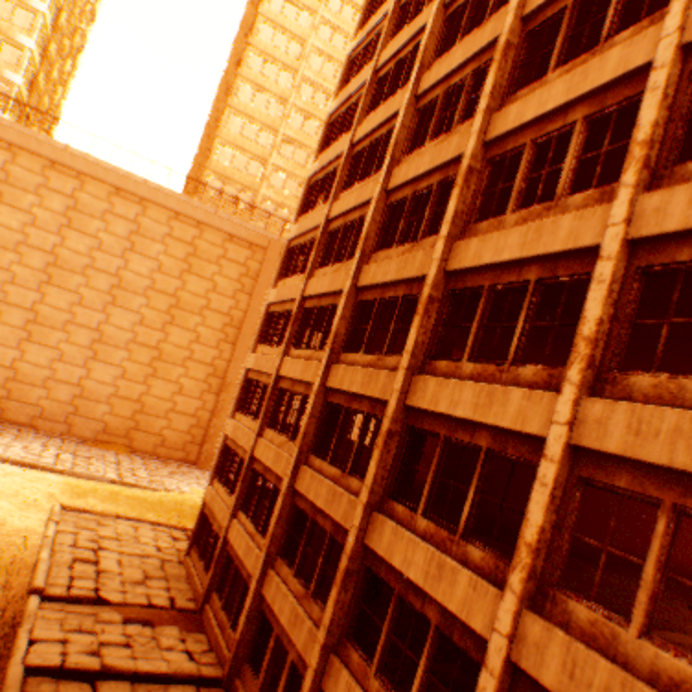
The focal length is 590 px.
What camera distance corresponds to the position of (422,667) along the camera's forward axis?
9.25m

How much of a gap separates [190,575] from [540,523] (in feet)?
64.6

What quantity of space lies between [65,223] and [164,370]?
11.6 metres

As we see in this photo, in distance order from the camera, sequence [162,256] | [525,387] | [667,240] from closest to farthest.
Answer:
[667,240] < [525,387] < [162,256]

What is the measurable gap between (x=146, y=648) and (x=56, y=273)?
3144 cm

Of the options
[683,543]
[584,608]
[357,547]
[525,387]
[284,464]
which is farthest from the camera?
[683,543]

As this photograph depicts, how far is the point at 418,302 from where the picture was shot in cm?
1297

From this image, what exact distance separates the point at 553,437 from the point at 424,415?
4006 mm

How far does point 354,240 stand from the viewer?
19427 mm

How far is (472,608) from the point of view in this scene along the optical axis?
333 inches

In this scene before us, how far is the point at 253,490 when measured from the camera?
68.4 ft

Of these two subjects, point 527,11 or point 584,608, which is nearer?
point 584,608

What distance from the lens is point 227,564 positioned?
827 inches

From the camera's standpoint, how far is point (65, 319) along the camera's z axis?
42.2 meters

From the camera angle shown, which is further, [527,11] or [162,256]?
[162,256]

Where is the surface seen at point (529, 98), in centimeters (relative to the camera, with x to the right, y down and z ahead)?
(375, -495, 1185)

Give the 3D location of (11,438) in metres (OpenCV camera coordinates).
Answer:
(-19.79, 5.74, 37.47)

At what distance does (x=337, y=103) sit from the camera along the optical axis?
87.9 ft

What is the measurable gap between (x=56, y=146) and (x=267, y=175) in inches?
743

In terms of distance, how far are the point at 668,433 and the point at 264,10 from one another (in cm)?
5963

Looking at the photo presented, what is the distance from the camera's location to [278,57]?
56706mm

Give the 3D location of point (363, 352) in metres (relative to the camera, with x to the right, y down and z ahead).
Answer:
(0.55, 0.21, 15.71)

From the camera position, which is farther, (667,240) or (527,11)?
(527,11)
